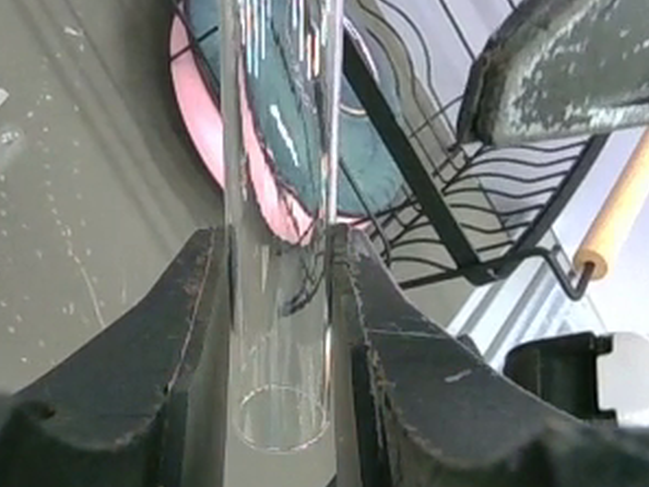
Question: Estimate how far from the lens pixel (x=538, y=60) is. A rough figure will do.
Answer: 0.10 meters, roughly.

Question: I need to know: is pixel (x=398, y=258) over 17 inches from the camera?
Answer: Yes

